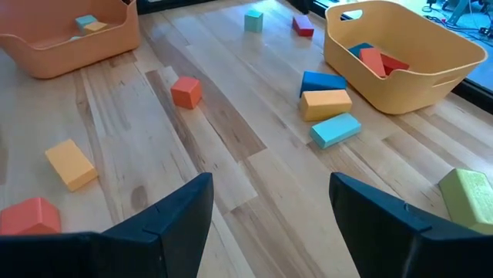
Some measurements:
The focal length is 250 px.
(1) Which is closer: the orange-red cube at (187, 88), the yellow block at (75, 170)?
Solution: the yellow block
(2) Hey, how wide's the orange-red cube at (187, 88)?
Solution: 4.1 centimeters
